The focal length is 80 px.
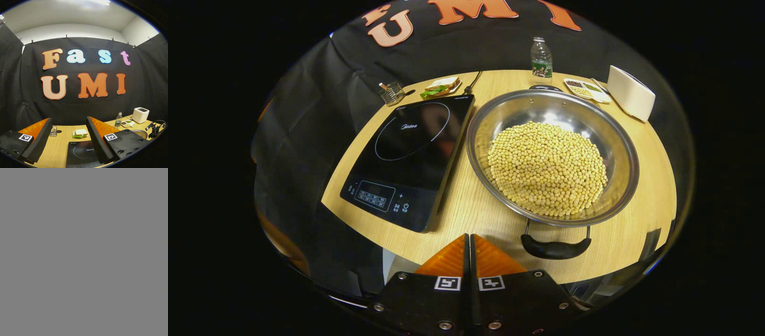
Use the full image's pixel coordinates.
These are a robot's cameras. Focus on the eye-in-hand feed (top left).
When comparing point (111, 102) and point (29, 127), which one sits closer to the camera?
point (29, 127)

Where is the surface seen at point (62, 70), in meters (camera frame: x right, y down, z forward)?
(-0.223, -0.159, 0.749)

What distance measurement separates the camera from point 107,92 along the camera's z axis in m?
0.82

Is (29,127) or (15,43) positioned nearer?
(29,127)

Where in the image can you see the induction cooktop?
(82, 151)

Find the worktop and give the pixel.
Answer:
[56, 149]

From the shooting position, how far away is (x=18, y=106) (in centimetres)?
47.5

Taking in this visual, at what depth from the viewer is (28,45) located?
0.76m

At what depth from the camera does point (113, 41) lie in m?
1.04

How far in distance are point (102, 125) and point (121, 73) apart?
0.91 m

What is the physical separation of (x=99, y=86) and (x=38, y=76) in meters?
0.67

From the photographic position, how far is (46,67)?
0.72 metres

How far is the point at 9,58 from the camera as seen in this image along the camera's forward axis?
415 mm

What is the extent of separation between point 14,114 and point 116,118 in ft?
3.08

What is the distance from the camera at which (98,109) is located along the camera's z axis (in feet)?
2.61

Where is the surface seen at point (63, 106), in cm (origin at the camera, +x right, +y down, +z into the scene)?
(-20.9, 27.7, 74.8)

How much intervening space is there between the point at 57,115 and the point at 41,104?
0.23 metres

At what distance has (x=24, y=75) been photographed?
0.64m

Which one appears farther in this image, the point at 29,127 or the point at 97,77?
the point at 97,77
